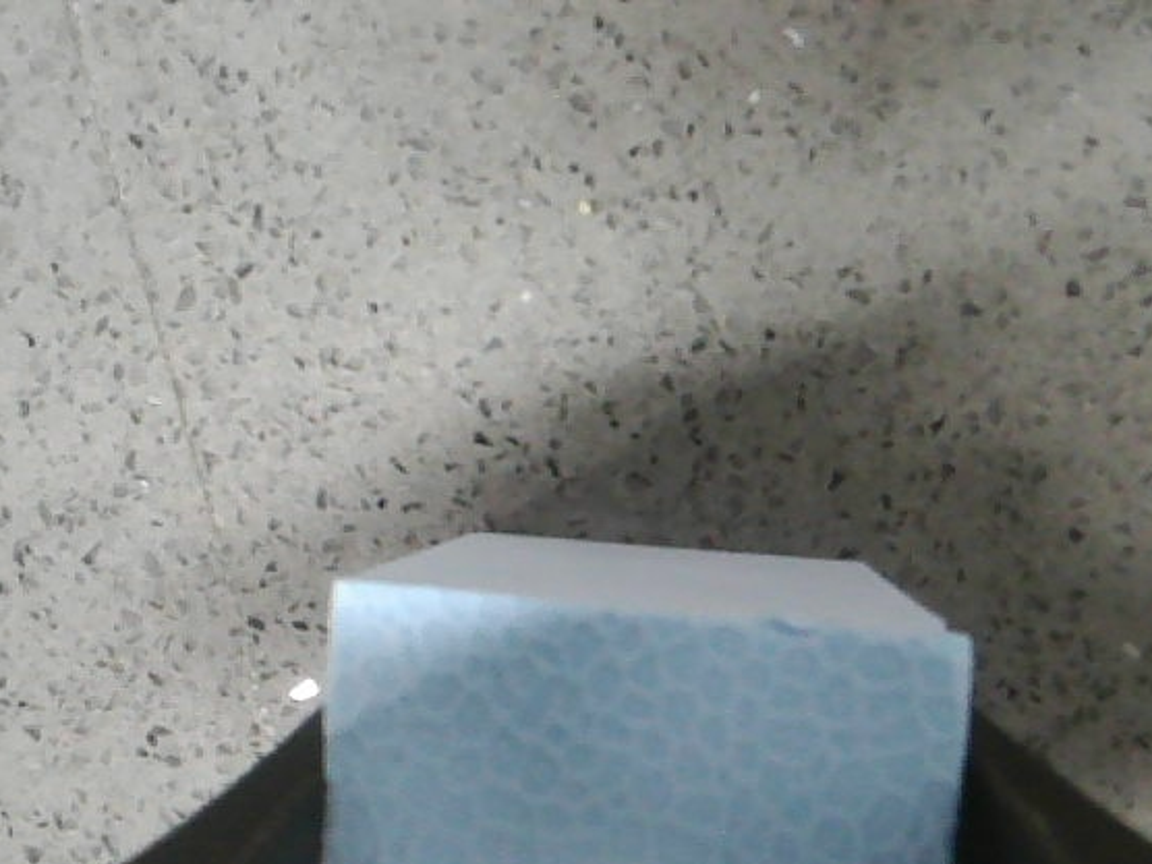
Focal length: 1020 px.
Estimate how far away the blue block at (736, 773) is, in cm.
8.9
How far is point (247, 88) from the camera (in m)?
0.158
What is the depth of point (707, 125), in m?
0.153
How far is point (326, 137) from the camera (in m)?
0.158
